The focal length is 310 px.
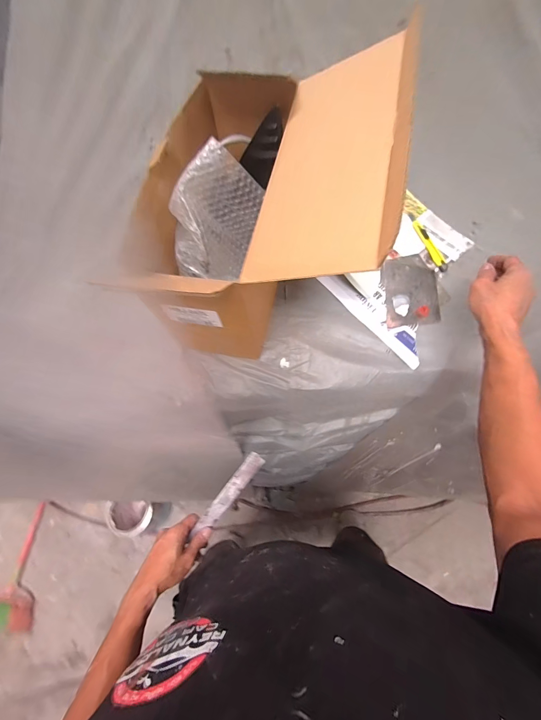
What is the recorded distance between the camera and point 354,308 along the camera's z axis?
0.57 m

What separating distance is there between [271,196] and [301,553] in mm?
437

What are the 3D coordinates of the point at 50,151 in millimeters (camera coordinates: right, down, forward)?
(-451, -429, 634)

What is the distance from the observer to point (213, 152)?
357 mm

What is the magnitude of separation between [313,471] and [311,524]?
0.46 meters

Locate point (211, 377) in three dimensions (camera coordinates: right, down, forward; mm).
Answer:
(-108, 32, 562)

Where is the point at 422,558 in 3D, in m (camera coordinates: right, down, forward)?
(0.594, 0.777, 1.208)

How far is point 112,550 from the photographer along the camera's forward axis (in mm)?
1297

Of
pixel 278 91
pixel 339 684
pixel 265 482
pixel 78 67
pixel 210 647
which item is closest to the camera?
pixel 339 684

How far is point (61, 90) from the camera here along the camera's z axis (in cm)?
63.3

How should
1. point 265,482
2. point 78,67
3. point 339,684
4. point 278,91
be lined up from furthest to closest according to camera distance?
point 265,482
point 78,67
point 278,91
point 339,684

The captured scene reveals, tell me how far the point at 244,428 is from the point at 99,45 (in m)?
0.83

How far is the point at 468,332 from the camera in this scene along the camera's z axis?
0.53 m

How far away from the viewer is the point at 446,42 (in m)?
0.62

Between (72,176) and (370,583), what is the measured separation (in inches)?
32.91

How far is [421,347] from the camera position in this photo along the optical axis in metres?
0.54

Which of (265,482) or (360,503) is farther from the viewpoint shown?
(360,503)

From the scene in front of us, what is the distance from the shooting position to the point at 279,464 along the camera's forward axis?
0.91 metres

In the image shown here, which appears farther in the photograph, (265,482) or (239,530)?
(239,530)

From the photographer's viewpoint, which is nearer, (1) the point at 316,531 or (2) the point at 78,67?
(2) the point at 78,67

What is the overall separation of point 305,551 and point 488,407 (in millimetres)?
290

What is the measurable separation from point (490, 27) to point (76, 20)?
813 mm

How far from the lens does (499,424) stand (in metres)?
0.36
